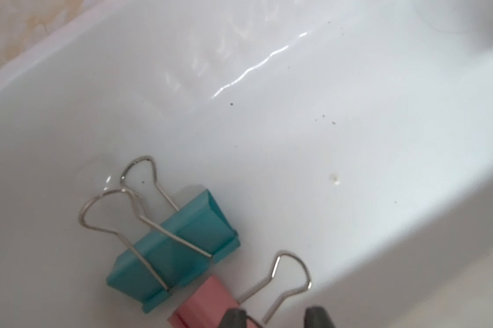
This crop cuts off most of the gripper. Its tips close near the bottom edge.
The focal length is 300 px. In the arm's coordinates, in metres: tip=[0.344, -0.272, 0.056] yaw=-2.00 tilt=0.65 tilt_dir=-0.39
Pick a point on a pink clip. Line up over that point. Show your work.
Pink clip: at (206, 309)
Where the gripper would land: (274, 293)
Error right in the picture ≈ -0.029 m
Error up in the picture ≈ -0.004 m
Picture right, in the arm's axes = (cos(yaw), sin(yaw)) = (cos(-2.00), sin(-2.00)) = (-0.416, -0.909)
Picture up, in the arm's axes = (-sin(yaw), cos(yaw)) = (0.909, -0.416)
Move = error right * picture right + error up * picture up = -0.029 * (-0.416, -0.909) + (-0.004) * (0.909, -0.416) = (0.008, 0.028) m
New position = tip + move = (0.344, -0.272) + (0.008, 0.028) = (0.352, -0.244) m
Length of the move = sqrt(0.008^2 + 0.028^2) = 0.029 m
Lined up before the move (within 0.02 m)? 0.029 >= 0.02, so no
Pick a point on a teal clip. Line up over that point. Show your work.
Teal clip: at (178, 250)
Where the gripper would land: (274, 293)
Error right in the picture ≈ -0.043 m
Error up in the picture ≈ 0.019 m
Picture right, in the arm's axes = (cos(yaw), sin(yaw)) = (cos(-2.00), sin(-2.00)) = (-0.416, -0.909)
Picture up, in the arm's axes = (-sin(yaw), cos(yaw)) = (0.909, -0.416)
Move = error right * picture right + error up * picture up = -0.043 * (-0.416, -0.909) + 0.019 * (0.909, -0.416) = (0.035, 0.031) m
New position = tip + move = (0.344, -0.272) + (0.035, 0.031) = (0.379, -0.241) m
Length of the move = sqrt(0.035^2 + 0.031^2) = 0.047 m
Lined up before the move (within 0.02 m)? 0.047 >= 0.02, so no
